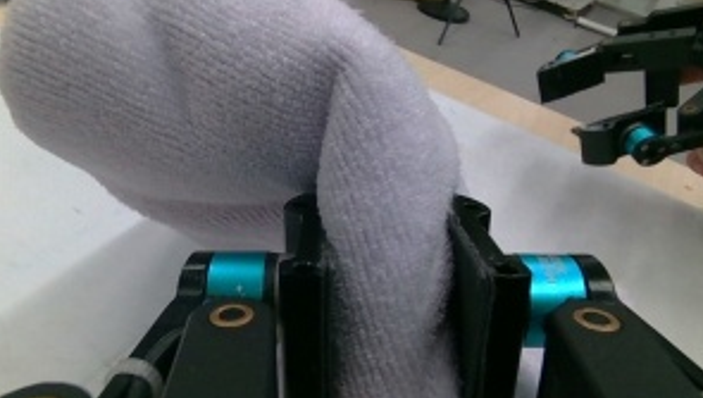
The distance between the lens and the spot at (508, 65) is 231 centimetres.
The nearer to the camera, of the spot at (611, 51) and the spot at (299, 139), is the spot at (299, 139).
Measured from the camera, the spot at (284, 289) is 8 centimetres away.
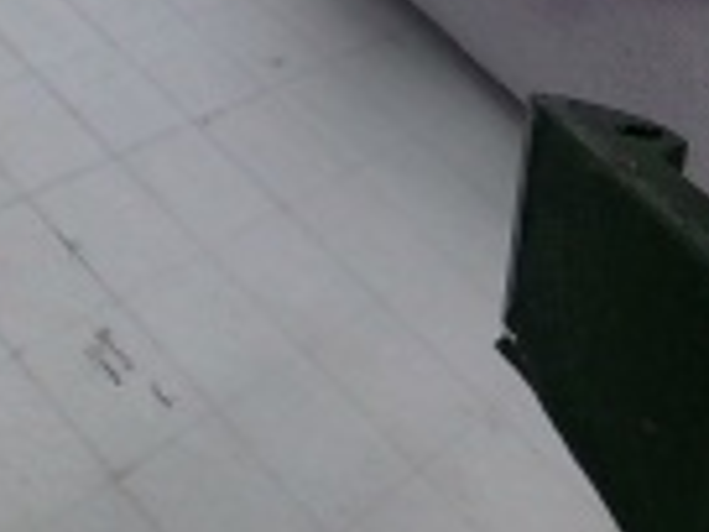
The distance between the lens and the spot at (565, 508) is 18 centimetres.
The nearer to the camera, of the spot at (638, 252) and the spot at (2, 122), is the spot at (638, 252).
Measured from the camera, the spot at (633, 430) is 9 centimetres away.
